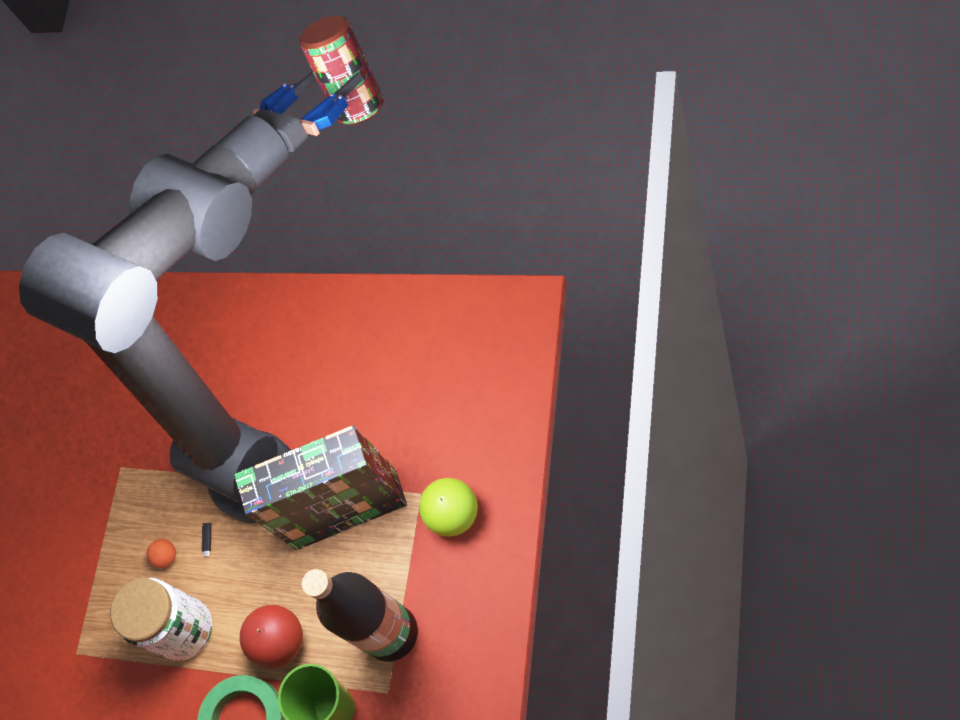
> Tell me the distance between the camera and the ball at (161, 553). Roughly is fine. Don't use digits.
one hundred ninety-six centimetres
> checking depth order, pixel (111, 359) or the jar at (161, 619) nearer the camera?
pixel (111, 359)
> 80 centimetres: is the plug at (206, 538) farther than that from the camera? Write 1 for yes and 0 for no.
1
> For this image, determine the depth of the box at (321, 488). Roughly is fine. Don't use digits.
one hundred seventy-nine centimetres
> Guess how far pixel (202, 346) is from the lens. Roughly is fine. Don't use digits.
two hundred ten centimetres
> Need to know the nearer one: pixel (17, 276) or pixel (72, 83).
pixel (17, 276)
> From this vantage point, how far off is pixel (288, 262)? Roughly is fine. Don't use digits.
three hundred fifteen centimetres
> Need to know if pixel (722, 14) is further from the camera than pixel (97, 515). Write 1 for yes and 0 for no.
1
